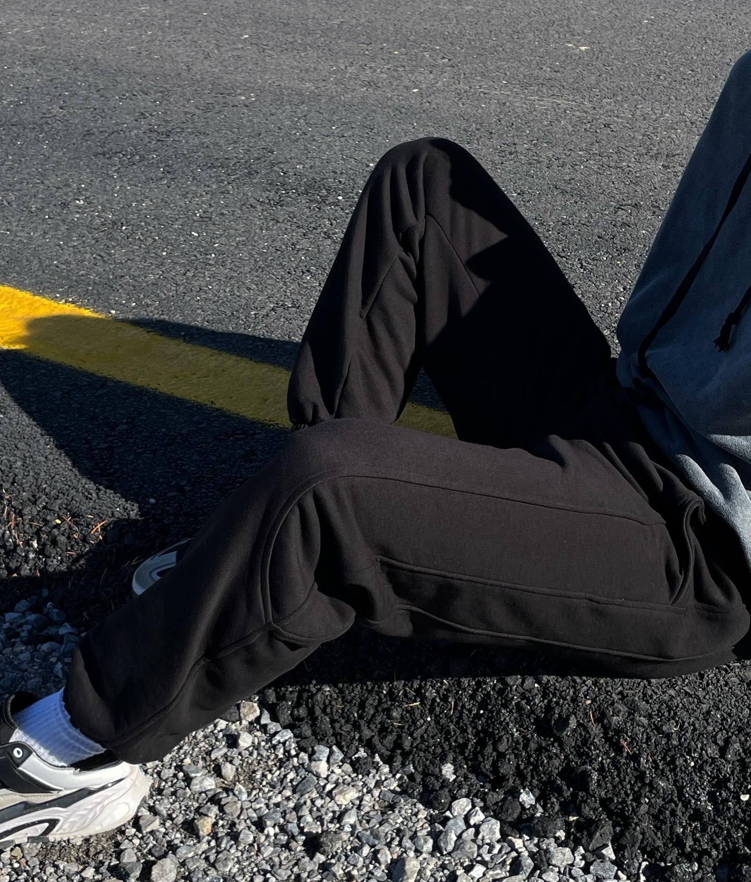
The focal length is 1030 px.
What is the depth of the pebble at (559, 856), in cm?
180.4
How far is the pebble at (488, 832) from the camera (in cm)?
184.8
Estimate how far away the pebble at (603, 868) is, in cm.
177.6
